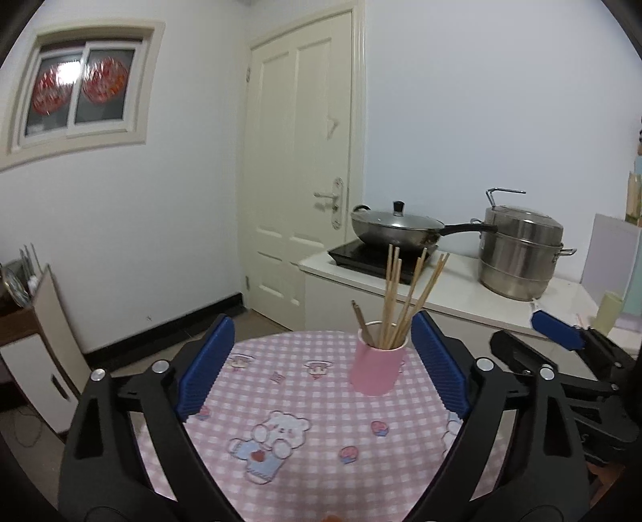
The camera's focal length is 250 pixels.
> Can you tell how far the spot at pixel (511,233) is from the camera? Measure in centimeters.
Approx. 51.1 cm.
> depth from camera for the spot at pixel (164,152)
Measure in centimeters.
Approx. 117.2 cm.
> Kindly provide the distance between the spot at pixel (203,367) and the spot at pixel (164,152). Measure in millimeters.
Approx. 1536 mm.
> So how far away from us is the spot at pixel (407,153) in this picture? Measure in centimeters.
Approx. 93.8 cm.
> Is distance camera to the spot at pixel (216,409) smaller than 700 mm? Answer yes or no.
Yes.
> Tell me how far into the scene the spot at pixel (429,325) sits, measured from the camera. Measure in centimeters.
Approx. 10.2 cm.
